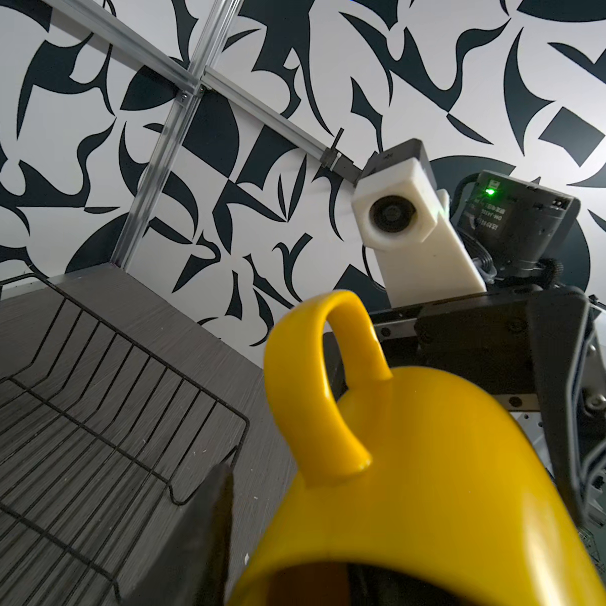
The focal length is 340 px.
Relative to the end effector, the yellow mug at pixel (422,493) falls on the right.
